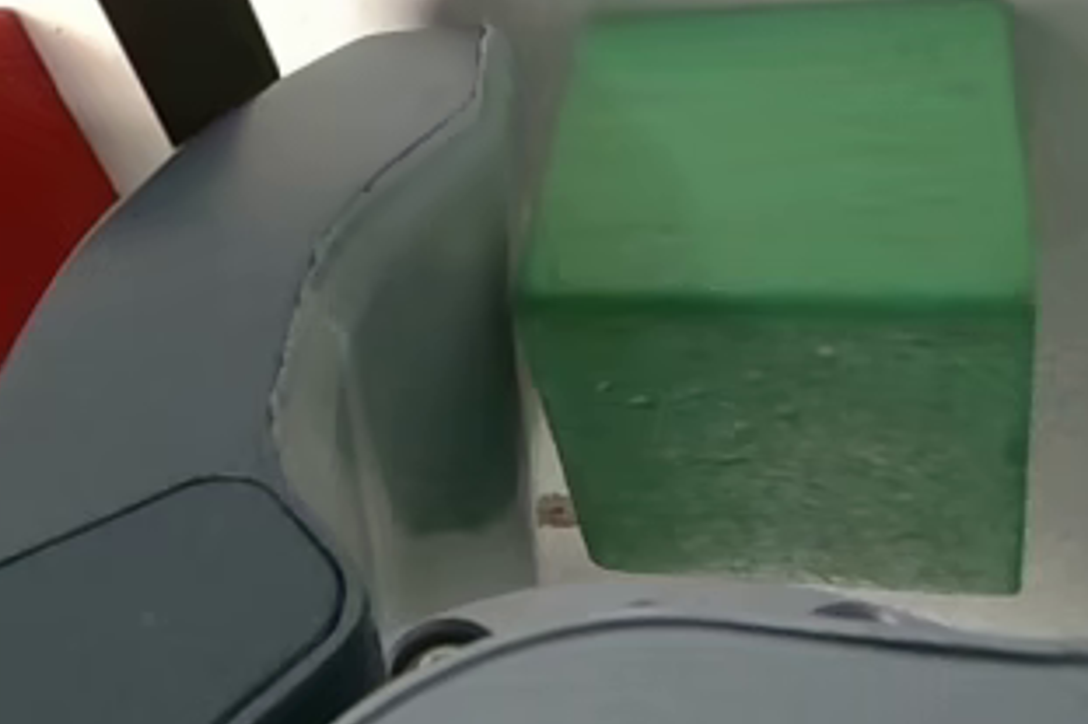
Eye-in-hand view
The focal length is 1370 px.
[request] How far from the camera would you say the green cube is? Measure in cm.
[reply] 10.8 cm
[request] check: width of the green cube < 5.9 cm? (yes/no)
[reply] yes
